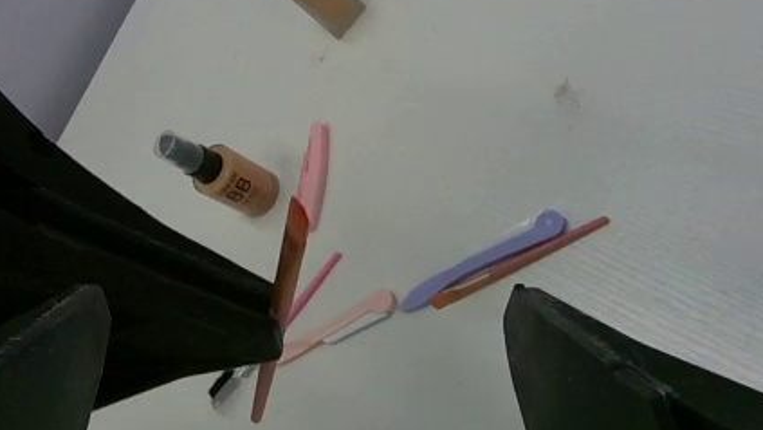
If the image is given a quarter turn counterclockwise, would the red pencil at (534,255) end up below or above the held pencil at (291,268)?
above
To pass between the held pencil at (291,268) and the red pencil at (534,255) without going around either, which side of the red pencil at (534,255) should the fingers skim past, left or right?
left
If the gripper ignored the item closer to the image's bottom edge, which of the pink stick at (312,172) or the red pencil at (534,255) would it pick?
the pink stick
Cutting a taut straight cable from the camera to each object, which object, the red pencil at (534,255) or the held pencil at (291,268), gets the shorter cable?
the held pencil
